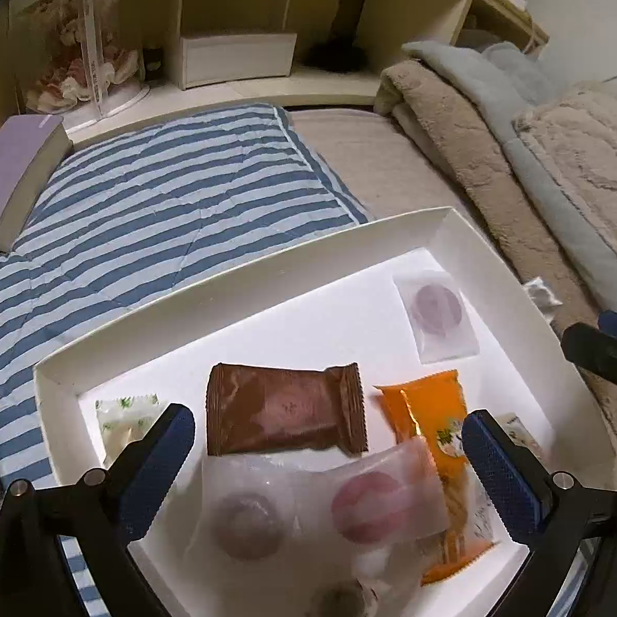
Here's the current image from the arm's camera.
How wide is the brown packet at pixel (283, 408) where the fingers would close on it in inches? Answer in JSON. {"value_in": 1.5}
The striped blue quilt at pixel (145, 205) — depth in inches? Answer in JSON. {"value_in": 7.3}
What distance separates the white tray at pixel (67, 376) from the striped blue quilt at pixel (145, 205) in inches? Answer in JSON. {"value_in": 4.7}
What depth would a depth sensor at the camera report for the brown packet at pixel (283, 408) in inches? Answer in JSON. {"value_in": 5.8}
